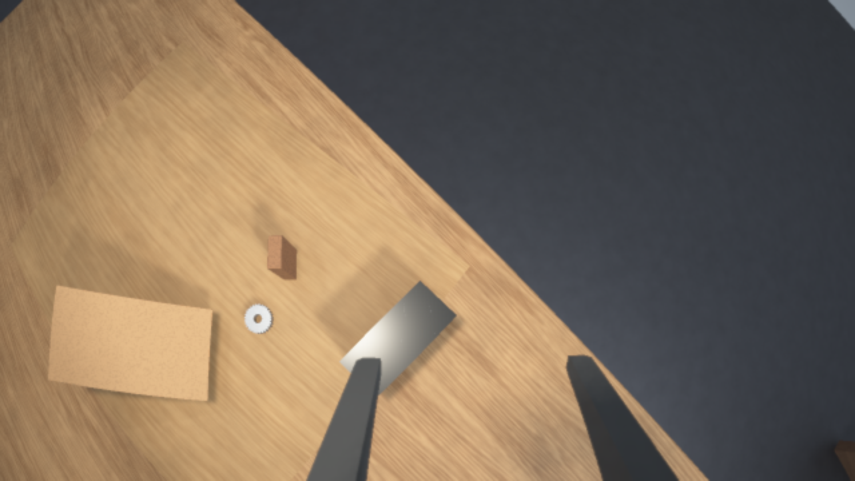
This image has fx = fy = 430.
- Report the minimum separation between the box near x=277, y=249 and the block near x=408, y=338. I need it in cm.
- around 10.3 cm
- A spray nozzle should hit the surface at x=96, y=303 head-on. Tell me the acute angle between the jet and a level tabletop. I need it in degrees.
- around 60°
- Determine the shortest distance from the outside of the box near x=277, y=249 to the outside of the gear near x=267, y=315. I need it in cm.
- around 3.5 cm
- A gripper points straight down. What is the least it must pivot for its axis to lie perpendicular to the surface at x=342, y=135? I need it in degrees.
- around 0°
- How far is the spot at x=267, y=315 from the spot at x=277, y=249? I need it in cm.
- around 8.3 cm
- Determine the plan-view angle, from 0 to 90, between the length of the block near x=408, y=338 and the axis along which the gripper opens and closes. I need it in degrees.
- around 47°
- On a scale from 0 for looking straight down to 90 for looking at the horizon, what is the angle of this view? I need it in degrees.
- around 16°
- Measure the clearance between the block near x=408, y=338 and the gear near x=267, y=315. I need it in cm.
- around 9.2 cm
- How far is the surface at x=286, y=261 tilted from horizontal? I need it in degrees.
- around 89°
